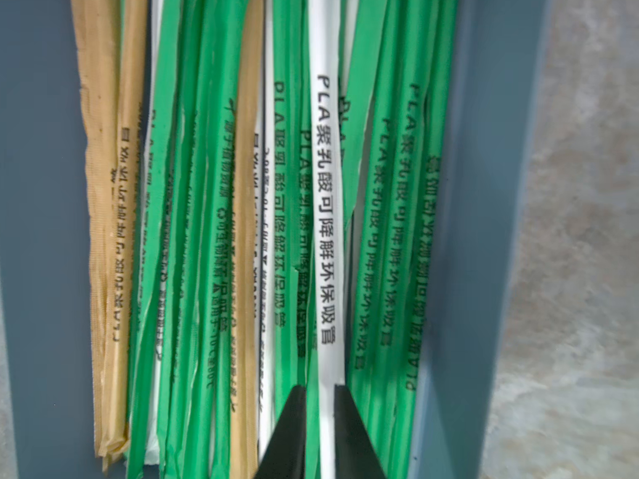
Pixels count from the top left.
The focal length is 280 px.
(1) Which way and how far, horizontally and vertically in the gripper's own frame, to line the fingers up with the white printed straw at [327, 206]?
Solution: Left 0.003 m, then up 0.051 m.
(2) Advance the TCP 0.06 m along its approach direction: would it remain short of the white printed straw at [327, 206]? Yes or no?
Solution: No.
